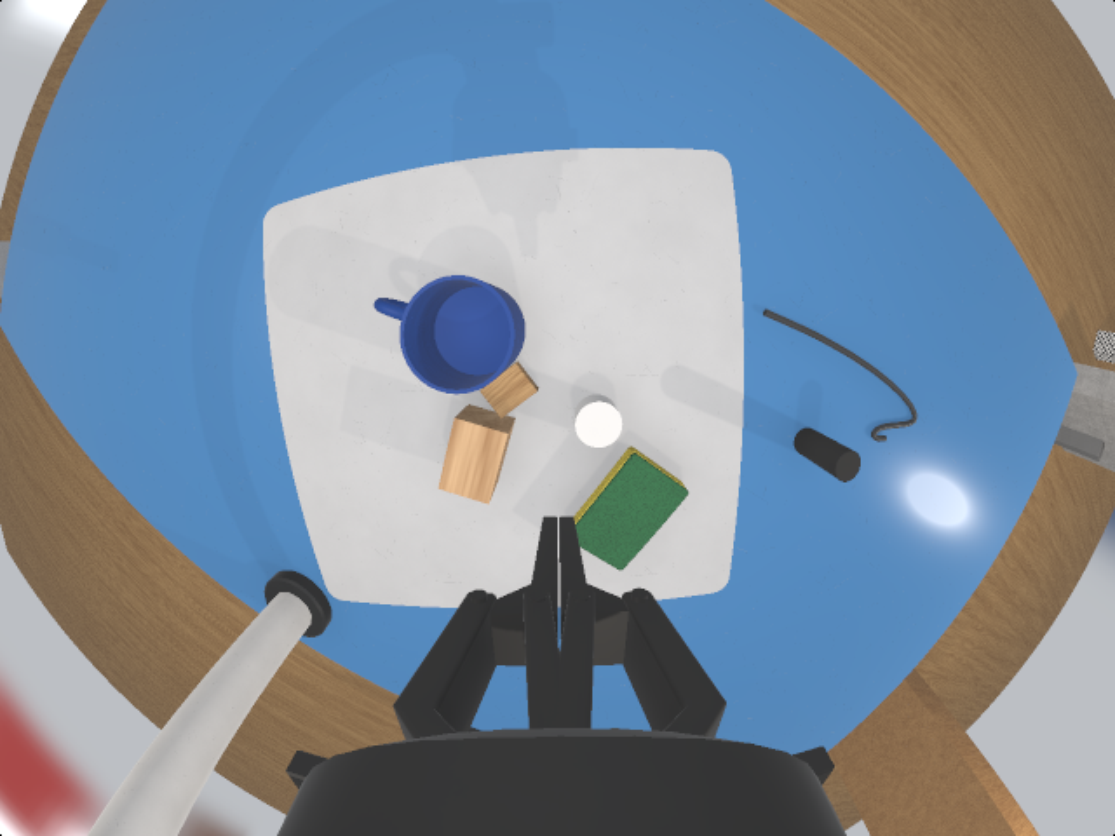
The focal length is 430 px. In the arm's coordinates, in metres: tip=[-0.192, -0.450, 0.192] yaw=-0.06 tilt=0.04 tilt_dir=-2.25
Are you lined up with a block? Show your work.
Block: at (509, 389)
Spot straight below the gripper: (562, 412)
Error right in the image ≈ -0.043 m
Error up in the image ≈ 0.023 m
Image right, in the arm's axes = (cos(yaw), sin(yaw)) = (cos(-0.06), sin(-0.06)) = (0.998, -0.060)
Image up, in the arm's axes = (-sin(yaw), cos(yaw)) = (0.060, 0.998)
Move = error right × image right + error up × image up = -0.043 × (0.998, -0.060) + 0.023 × (0.060, 0.998) = (-0.042, 0.026) m
Target = tip + move = (-0.192, -0.450) + (-0.042, 0.026) = (-0.234, -0.424) m
Distance to move = √((-0.042)² + 0.026²) = 0.049 m
Lined up (within 0.02 m)? 0.049 ≥ 0.02, so no
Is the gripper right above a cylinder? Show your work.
Cylinder: at (598, 420)
Spot straight below the gripper: (562, 412)
Error right in the image ≈ 0.028 m
Error up in the image ≈ 0.001 m
Image right, in the arm's axes = (cos(yaw), sin(yaw)) = (cos(-0.06), sin(-0.06)) = (0.998, -0.060)
Image up, in the arm's axes = (-sin(yaw), cos(yaw)) = (0.060, 0.998)
Move = error right × image right + error up × image up = 0.028 × (0.998, -0.060) + 0.001 × (0.060, 0.998) = (0.028, -0.001) m
Target = tip + move = (-0.192, -0.450) + (0.028, -0.001) = (-0.164, -0.451) m
Distance to move = √(0.028² + (-0.001)²) = 0.028 m
Lined up (within 0.02 m)? 0.028 ≥ 0.02, so no
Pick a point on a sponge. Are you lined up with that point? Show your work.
Sponge: at (628, 509)
Spot straight below the gripper: (562, 412)
Error right in the image ≈ 0.055 m
Error up in the image ≈ -0.080 m
Image right, in the arm's axes = (cos(yaw), sin(yaw)) = (cos(-0.06), sin(-0.06)) = (0.998, -0.060)
Image up, in the arm's axes = (-sin(yaw), cos(yaw)) = (0.060, 0.998)
Move = error right × image right + error up × image up = 0.055 × (0.998, -0.060) + (-0.080) × (0.060, 0.998) = (0.050, -0.083) m
Target = tip + move = (-0.192, -0.450) + (0.050, -0.083) = (-0.142, -0.533) m
Distance to move = √(0.050² + (-0.083)²) = 0.097 m
Lined up (within 0.02 m)? 0.097 ≥ 0.02, so no
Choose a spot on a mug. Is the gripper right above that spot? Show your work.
Mug: at (457, 333)
Spot straight below the gripper: (562, 412)
Error right in the image ≈ -0.088 m
Error up in the image ≈ 0.070 m
Image right, in the arm's axes = (cos(yaw), sin(yaw)) = (cos(-0.06), sin(-0.06)) = (0.998, -0.060)
Image up, in the arm's axes = (-sin(yaw), cos(yaw)) = (0.060, 0.998)
Move = error right × image right + error up × image up = -0.088 × (0.998, -0.060) + 0.070 × (0.060, 0.998) = (-0.084, 0.075) m
Target = tip + move = (-0.192, -0.450) + (-0.084, 0.075) = (-0.276, -0.375) m
Distance to move = √((-0.084)² + 0.075²) = 0.113 m
Lined up (within 0.02 m)? 0.113 ≥ 0.02, so no
